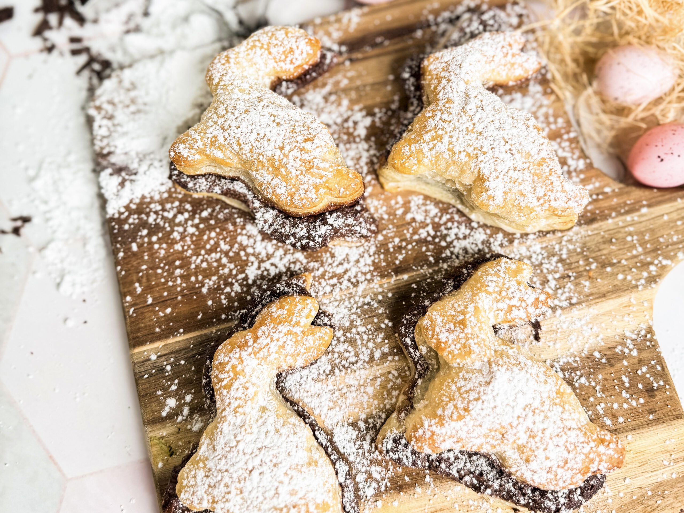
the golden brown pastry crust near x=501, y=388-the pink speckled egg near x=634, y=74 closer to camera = The golden brown pastry crust.
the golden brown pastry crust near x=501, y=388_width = 7.6 centimetres.
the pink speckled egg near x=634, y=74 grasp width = 2.4 centimetres.
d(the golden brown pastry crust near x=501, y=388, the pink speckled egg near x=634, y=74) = 14.0 centimetres.
